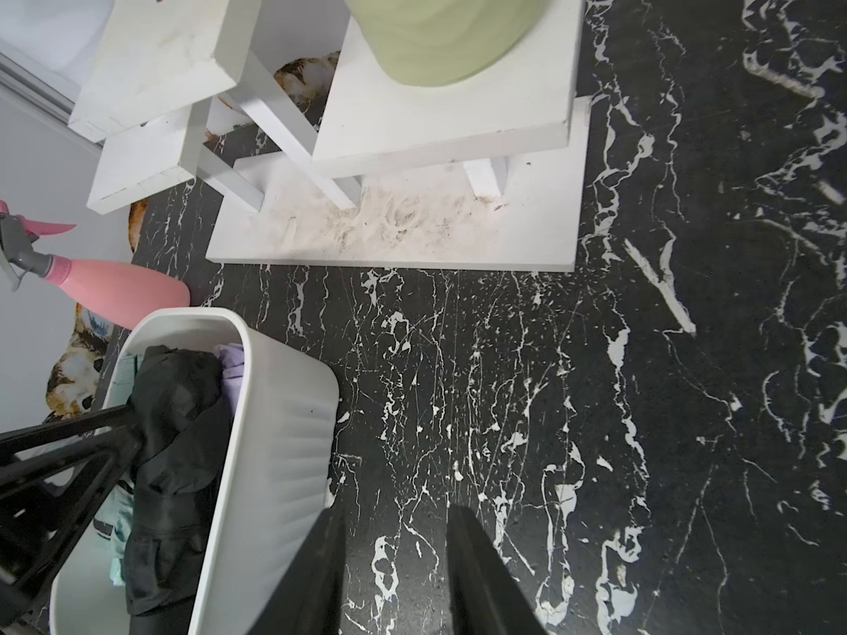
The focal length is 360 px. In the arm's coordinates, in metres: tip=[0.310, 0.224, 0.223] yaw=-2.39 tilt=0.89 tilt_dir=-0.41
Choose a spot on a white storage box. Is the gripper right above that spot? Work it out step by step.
White storage box: at (272, 490)
Spot straight below the gripper: (519, 480)
Error right in the image ≈ -0.160 m
Error up in the image ≈ -0.008 m
Image right, in the arm's axes = (cos(yaw), sin(yaw)) = (cos(-2.39), sin(-2.39)) = (-0.731, -0.683)
Image up, in the arm's axes = (-sin(yaw), cos(yaw)) = (0.683, -0.731)
Move = error right × image right + error up × image up = -0.160 × (-0.731, -0.683) + (-0.008) × (0.683, -0.731) = (0.111, 0.115) m
New position = tip + move = (0.310, 0.224) + (0.111, 0.115) = (0.421, 0.339) m
Distance to move = √(0.111² + 0.115²) = 0.160 m
Lined up (within 0.02 m)? 0.160 ≥ 0.02, so no
